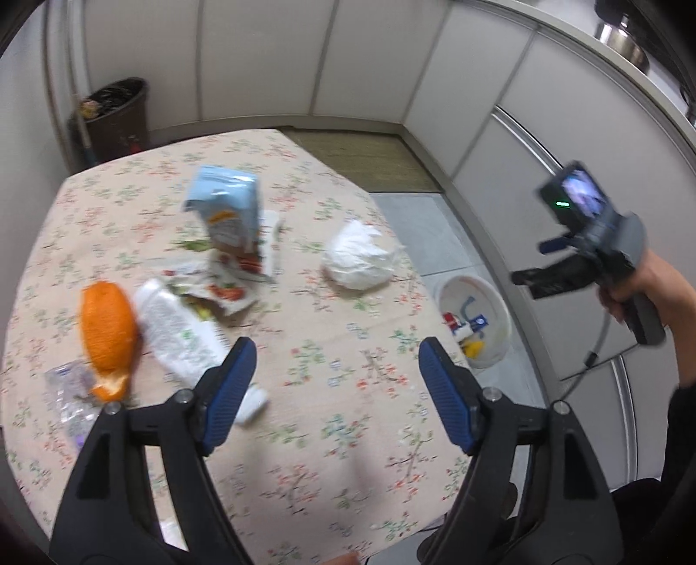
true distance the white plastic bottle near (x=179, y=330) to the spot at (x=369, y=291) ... 21.0cm
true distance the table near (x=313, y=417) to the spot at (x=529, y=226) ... 67.8cm
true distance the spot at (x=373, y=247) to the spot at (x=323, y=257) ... 6.8cm
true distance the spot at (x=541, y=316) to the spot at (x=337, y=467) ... 65.8cm
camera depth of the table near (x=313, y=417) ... 22.3cm
